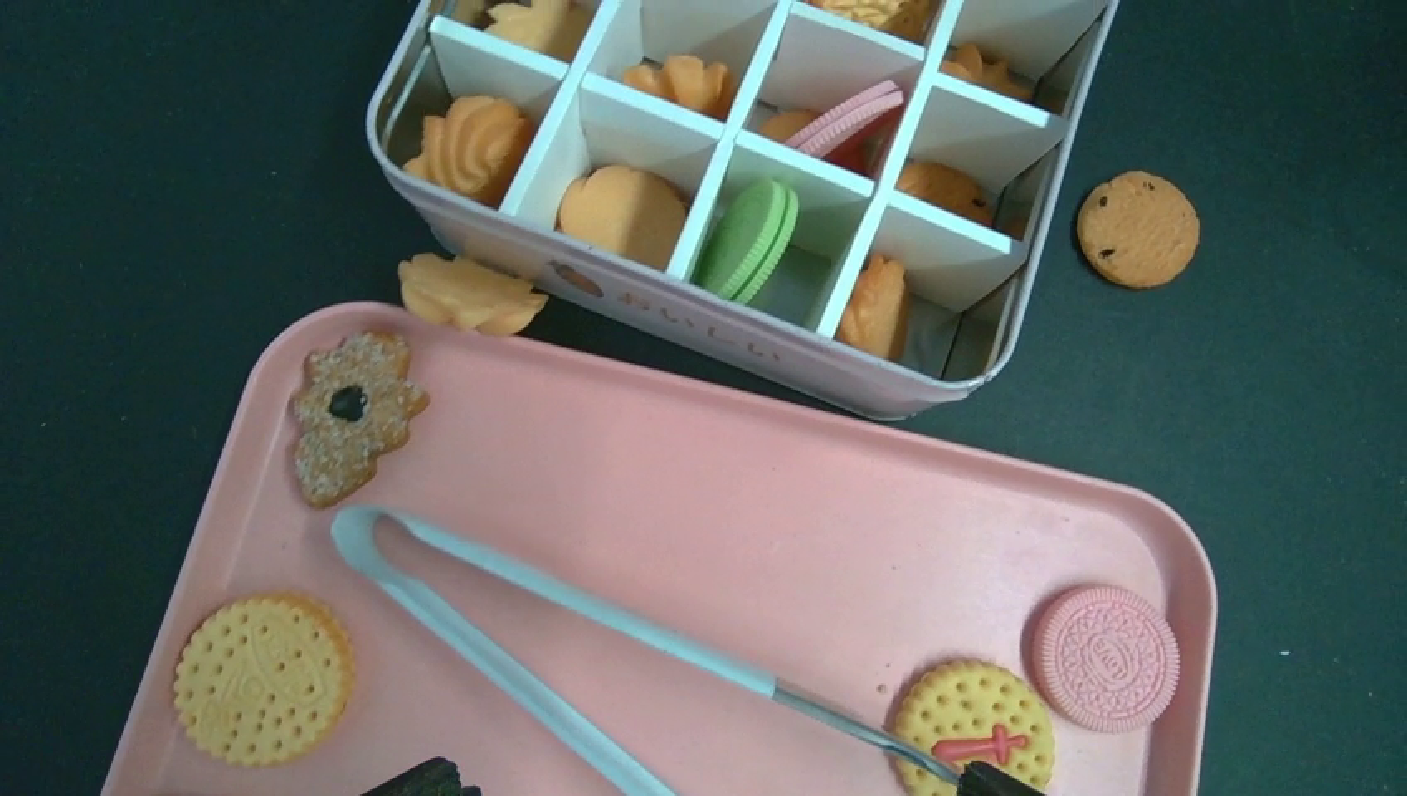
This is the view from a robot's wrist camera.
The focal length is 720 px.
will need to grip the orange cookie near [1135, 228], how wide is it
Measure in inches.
1.6 in
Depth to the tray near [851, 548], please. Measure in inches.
9.0 in
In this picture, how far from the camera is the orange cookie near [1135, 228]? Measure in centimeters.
24.9 cm
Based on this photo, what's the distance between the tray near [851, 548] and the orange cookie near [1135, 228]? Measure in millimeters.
150 mm
